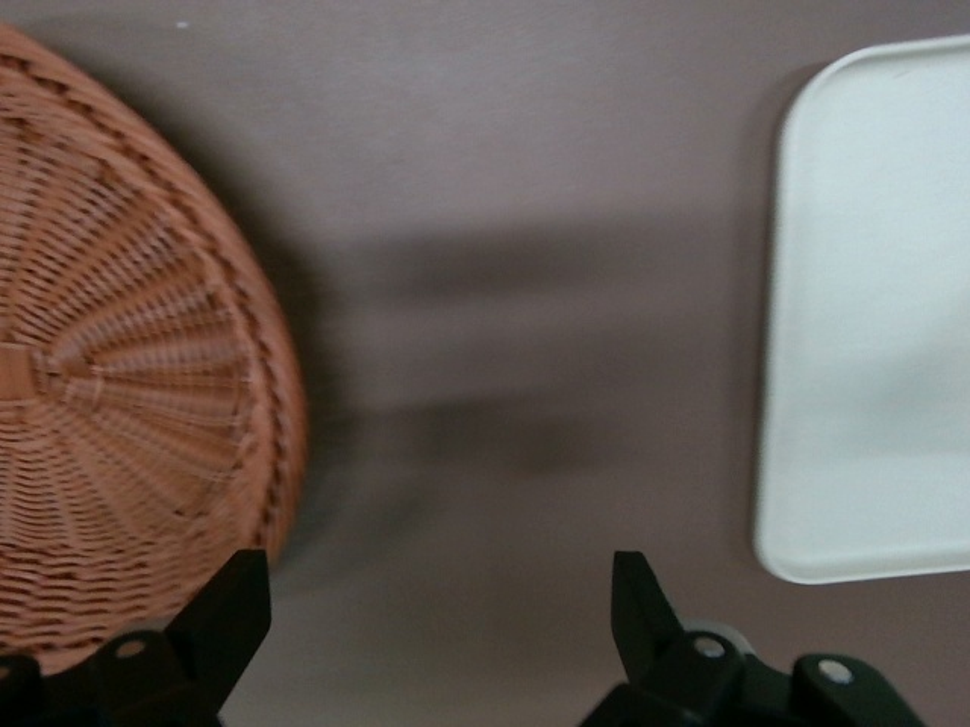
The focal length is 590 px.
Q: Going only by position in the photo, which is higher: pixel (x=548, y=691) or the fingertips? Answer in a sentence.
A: The fingertips are higher in the photo.
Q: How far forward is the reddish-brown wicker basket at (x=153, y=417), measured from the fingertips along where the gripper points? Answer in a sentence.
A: Depth-wise, along the approach, the reddish-brown wicker basket lies in front of the fingers by 125 millimeters.
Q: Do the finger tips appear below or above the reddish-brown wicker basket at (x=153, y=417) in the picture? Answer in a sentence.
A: In the picture, the finger tips are below the reddish-brown wicker basket at (x=153, y=417).
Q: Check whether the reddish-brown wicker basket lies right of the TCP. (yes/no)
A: no
